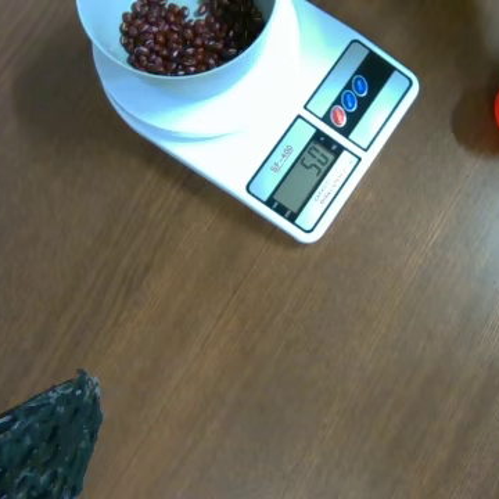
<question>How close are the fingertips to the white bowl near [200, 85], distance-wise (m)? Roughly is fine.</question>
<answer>The gap is 0.23 m.</answer>
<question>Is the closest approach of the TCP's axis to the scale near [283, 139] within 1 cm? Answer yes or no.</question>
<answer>No.</answer>
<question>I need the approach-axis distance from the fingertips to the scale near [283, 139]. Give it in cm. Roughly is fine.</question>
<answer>Roughly 25 cm ahead of the tips.</answer>
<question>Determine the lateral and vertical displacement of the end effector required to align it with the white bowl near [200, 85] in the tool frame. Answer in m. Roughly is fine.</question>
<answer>Move 0.07 m left and 0.04 m up.</answer>
